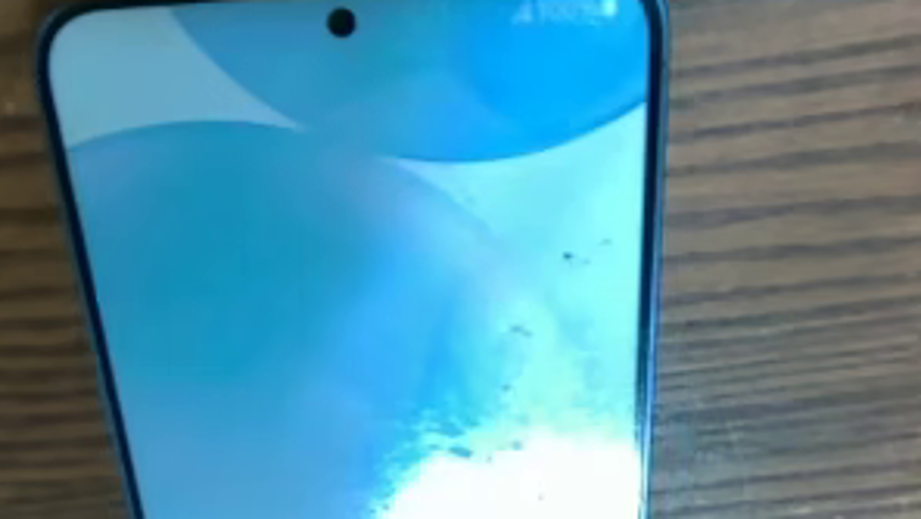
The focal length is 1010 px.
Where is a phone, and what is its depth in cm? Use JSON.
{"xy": [356, 144], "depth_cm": 12.0}
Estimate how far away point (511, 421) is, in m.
0.14
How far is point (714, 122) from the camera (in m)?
0.13
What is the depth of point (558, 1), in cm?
11.2
